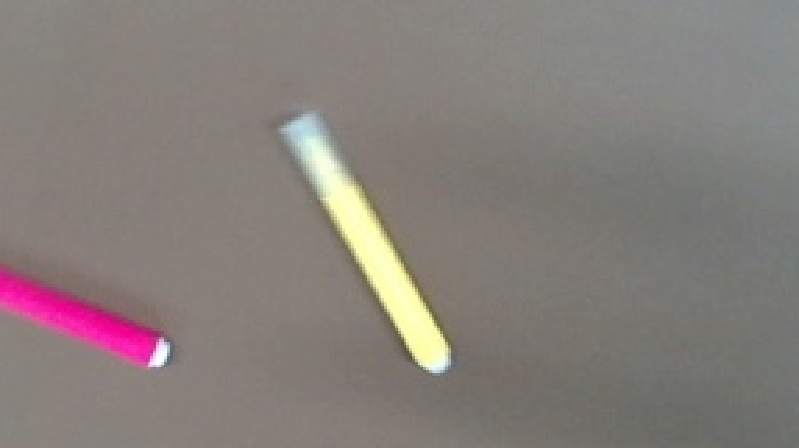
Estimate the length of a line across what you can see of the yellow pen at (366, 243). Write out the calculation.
Real size ~ 13.5 cm
Edge pixels: (296, 117), (439, 372)
Size in pixels = sqrt((439 - 296)**2 + (372 - 117)**2) = 292 px
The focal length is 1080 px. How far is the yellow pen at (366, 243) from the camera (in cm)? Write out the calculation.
Distance from the camera = focal length * real size / size in pixels = 1080 * 13.5 / 292 = 49.9 cm
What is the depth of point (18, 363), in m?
0.502
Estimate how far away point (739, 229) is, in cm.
47.0
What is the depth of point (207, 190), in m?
0.471
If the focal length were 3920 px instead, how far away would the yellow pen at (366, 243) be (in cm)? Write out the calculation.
Distance from the camera = focal length * real size / size in pixels = 3920 * 13.5 / 292 = 181.2 cm
